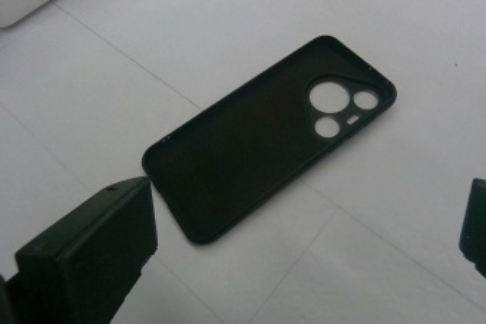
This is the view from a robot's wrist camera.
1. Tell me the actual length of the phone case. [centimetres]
16.9
